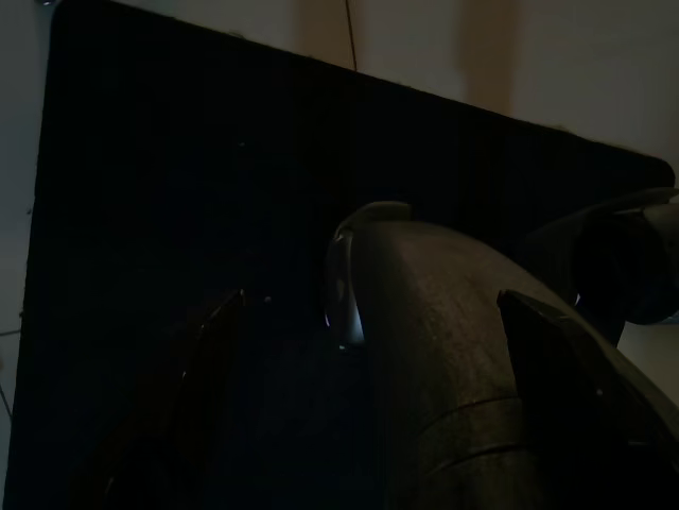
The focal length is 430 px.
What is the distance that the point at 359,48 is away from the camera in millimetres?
558

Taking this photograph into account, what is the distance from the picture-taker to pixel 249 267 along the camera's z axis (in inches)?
21.51

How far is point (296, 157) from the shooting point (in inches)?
21.22

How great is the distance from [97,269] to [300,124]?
0.990ft

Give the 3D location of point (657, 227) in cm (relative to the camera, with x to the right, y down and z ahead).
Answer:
(22.5, -2.3, 29.9)

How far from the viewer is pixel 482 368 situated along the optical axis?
4.34 inches

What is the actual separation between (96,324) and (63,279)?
6.5 centimetres

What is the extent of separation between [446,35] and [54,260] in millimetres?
574

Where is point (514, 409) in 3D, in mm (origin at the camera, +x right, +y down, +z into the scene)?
(40, 34, 97)

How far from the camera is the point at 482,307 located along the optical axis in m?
0.134

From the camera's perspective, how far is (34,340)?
1.655ft

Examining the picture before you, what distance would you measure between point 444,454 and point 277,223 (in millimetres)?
470

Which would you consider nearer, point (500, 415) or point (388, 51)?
point (500, 415)

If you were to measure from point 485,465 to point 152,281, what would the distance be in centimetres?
50.4

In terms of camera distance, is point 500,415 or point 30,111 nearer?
point 500,415

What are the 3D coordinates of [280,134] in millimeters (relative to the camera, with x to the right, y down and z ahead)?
(-73, -156, 531)

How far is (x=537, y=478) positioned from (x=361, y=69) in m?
0.550

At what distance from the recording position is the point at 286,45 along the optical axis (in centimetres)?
51.9

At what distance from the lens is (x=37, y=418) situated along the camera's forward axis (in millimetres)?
520

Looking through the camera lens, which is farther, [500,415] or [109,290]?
[109,290]

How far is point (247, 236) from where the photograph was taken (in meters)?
0.538
